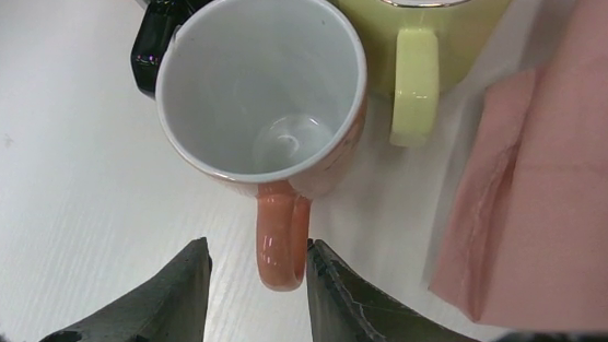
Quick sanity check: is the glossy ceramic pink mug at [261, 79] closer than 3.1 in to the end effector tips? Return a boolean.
False
